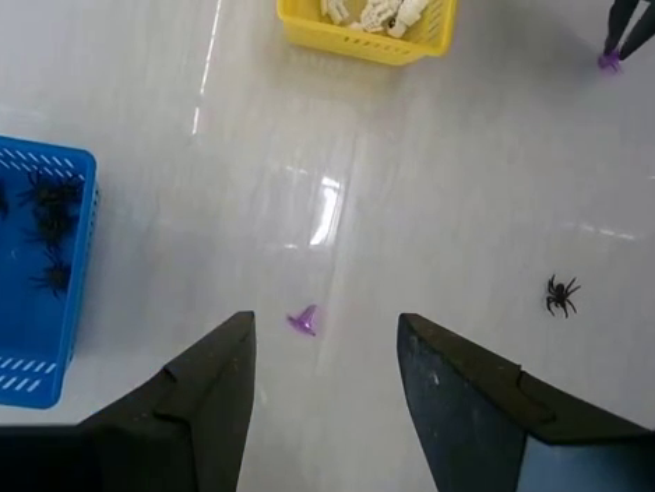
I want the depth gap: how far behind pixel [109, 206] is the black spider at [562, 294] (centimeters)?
approx. 7.0 centimetres
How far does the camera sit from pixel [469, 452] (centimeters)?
approx. 7.5 centimetres
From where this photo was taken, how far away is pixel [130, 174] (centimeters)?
approx. 31.1 centimetres
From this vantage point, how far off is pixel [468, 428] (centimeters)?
approx. 7.5 centimetres
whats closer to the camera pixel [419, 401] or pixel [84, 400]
pixel [419, 401]
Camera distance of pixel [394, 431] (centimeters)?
approx. 35.0 centimetres
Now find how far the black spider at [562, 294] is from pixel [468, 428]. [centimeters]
approx. 34.5 centimetres
